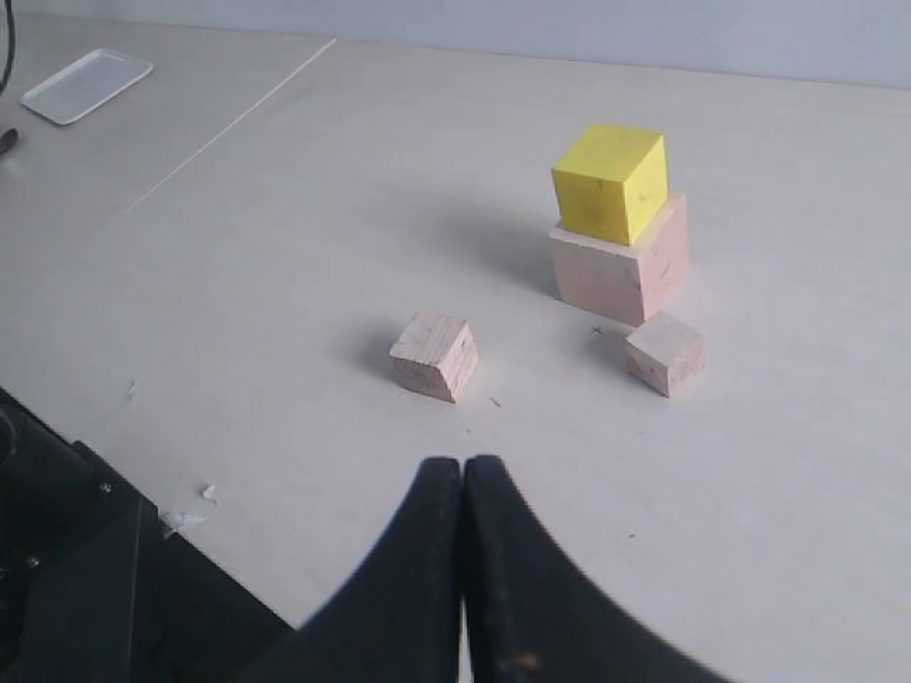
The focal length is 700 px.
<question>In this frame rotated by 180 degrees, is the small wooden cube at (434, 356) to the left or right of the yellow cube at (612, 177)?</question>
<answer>Right.</answer>
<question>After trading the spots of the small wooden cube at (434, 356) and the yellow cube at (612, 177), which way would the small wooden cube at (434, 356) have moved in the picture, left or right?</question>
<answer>Right.</answer>
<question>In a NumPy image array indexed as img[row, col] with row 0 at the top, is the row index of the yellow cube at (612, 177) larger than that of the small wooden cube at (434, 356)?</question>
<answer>No.</answer>
